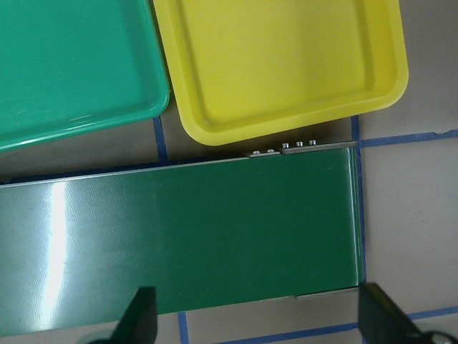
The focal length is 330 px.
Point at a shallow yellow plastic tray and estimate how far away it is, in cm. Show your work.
Location: (260, 67)
Edges: (170, 72), (407, 72)
Span in the image = 407 − 170 = 237 px
Physical span ≈ 26.4 cm
Distance = focal length × physical span ÷ span in the image = 330 × 26.4 ÷ 237 = 36.8 cm
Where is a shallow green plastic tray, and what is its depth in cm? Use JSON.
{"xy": [81, 66], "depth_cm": 37.2}
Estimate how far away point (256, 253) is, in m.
0.345
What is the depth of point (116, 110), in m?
0.377
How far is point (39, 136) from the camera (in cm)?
35.6
